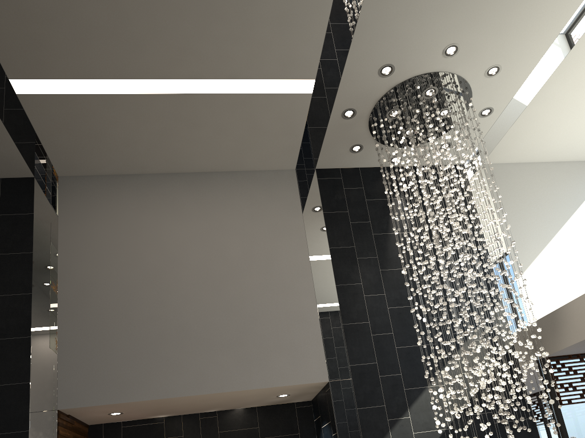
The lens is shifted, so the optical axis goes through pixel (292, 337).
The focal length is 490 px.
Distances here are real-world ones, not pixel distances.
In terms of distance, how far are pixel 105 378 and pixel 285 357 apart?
217 centimetres

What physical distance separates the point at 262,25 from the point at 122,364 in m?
3.96

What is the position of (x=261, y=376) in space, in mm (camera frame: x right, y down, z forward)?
(-377, 482, 6082)

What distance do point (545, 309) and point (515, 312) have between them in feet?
1.51

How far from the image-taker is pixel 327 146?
22.0ft

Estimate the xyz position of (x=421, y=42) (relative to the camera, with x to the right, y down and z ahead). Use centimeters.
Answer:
(138, -316, 527)

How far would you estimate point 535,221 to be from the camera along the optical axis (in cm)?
738

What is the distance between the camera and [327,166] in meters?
7.13

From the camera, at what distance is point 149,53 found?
496cm

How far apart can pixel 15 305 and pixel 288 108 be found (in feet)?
13.3

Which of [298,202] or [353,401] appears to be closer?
[353,401]

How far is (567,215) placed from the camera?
749 centimetres

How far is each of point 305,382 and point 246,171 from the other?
3137 mm

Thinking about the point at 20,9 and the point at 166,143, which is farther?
the point at 166,143

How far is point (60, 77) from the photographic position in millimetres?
5084

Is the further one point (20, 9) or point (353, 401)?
point (353, 401)

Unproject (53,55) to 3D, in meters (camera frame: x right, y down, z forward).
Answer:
(-2.34, -2.77, 4.84)

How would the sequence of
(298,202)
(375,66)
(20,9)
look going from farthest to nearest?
(298,202)
(375,66)
(20,9)

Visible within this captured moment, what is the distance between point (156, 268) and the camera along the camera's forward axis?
6.33m

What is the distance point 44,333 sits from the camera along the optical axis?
5888 mm

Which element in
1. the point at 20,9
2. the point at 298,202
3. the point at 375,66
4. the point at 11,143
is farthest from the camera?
the point at 298,202

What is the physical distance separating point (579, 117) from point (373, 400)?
4899 mm

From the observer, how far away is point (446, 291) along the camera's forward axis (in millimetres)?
6131
